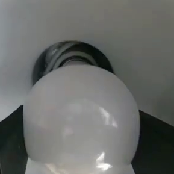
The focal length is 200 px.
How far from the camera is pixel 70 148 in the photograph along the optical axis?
75 millimetres

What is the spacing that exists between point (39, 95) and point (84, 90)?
0.061 ft

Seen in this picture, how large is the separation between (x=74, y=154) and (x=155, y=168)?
3.0 cm

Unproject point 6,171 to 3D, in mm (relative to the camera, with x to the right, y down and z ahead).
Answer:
(-27, 29, 64)

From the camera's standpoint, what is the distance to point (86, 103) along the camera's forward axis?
0.075 metres

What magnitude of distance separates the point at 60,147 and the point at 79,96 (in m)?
0.021

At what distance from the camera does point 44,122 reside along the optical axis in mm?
75

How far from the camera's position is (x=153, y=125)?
0.081 metres

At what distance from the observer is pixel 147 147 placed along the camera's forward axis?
0.080 metres

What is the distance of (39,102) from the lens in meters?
0.076

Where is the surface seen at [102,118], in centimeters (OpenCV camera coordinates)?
(0.5, 1.2, 7.5)

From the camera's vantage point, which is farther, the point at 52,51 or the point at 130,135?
the point at 52,51

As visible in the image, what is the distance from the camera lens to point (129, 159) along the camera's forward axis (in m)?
0.084

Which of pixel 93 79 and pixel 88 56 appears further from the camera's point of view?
pixel 88 56

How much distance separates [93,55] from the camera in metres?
0.129

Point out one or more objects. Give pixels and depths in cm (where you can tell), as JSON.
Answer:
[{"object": "lightbulb", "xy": [81, 128], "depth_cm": 7.5}, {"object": "socket", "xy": [70, 60]}]

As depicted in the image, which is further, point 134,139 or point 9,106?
point 9,106

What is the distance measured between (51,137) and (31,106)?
0.048 feet
